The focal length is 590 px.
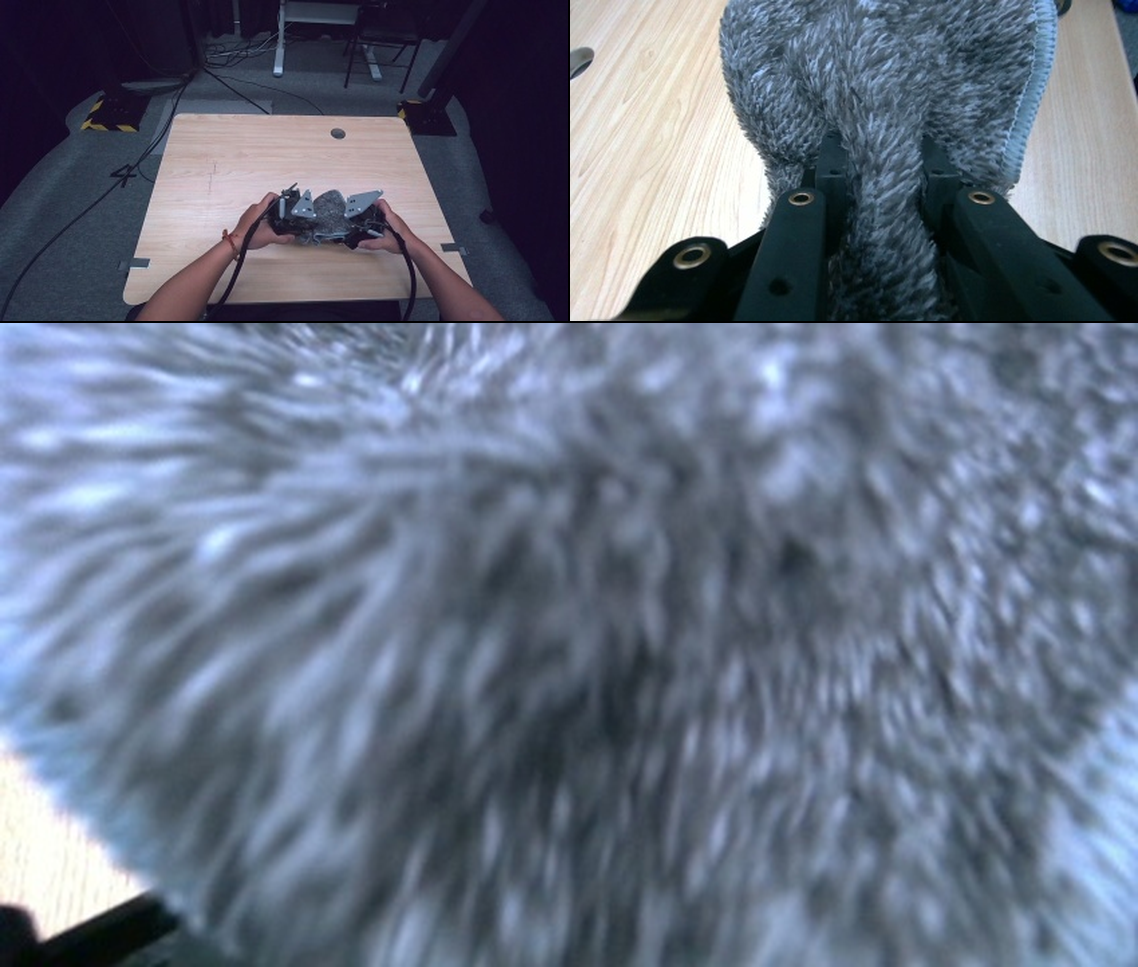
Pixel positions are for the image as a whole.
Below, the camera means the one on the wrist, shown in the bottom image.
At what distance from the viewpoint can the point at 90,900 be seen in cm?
12.9

